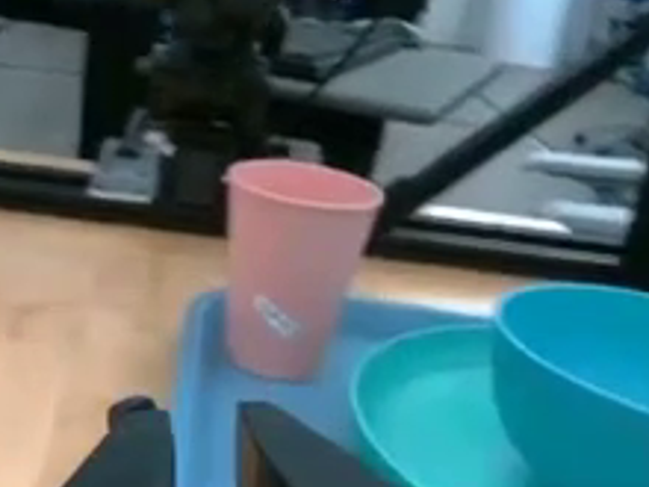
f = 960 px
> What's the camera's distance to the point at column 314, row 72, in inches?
Roughly 43.1 in from the viewpoint.
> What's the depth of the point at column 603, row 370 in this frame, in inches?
Looks like 19.9 in.
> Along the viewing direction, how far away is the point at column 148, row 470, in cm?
I'd estimate 8.5 cm.
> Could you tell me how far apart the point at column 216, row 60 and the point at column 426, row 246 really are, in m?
It's about 0.221 m.
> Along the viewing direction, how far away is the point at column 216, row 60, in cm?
Roughly 70.6 cm.
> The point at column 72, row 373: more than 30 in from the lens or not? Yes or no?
No
